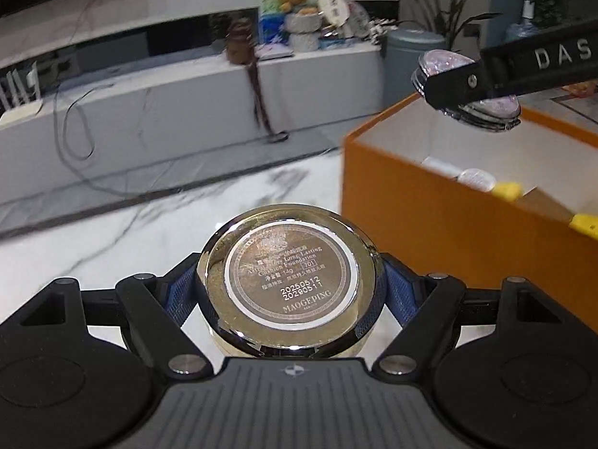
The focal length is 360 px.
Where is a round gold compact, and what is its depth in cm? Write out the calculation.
Location: (290, 279)
Edge pixels: (198, 278), (385, 283)
Size in pixels = √((385 - 198)² + (283 - 278)²) = 187 px
Physical size ≈ 6.7 cm
Distance from the camera = focal length × physical size / size in pixels = 360 × 6.7 / 187 = 12.9 cm
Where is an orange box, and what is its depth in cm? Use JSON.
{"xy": [437, 225], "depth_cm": 25.8}
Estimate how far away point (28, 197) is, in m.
1.120
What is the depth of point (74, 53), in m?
1.197
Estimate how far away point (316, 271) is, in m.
0.126
